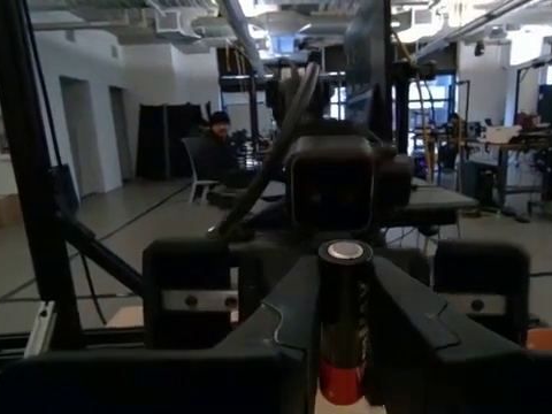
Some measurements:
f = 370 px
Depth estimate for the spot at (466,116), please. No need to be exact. 16 feet
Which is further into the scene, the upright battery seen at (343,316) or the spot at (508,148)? The spot at (508,148)
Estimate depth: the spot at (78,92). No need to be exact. 18 feet
